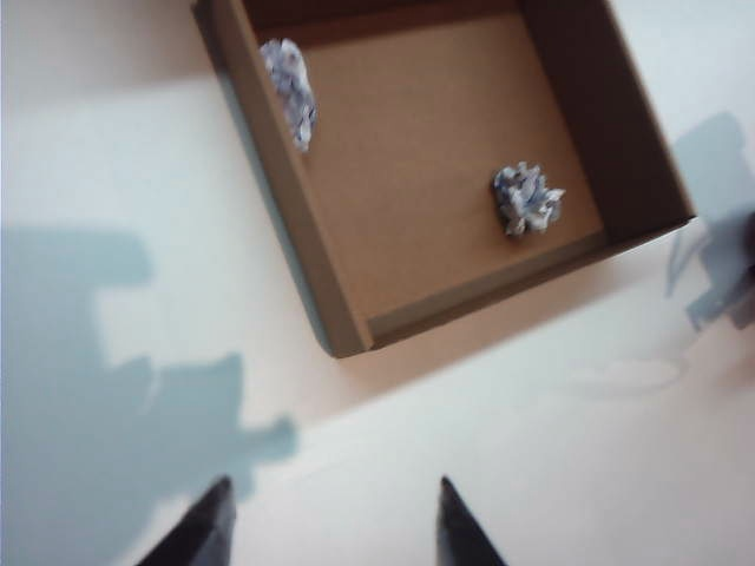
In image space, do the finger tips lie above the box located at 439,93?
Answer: No.
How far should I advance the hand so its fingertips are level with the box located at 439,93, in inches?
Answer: 11.1 inches from the fingertips.
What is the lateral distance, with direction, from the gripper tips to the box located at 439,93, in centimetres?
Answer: From here, 3.8 centimetres to the right.
